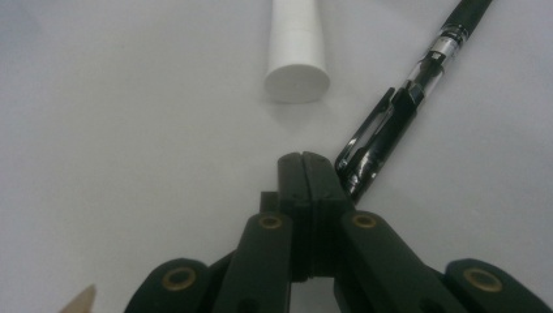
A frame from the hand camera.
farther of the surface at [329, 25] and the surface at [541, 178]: surface at [329, 25]
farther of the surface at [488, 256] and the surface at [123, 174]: surface at [123, 174]
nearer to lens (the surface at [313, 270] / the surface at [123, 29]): surface at [313, 270]
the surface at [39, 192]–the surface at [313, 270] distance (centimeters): 13.8
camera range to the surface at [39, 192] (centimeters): 13.6
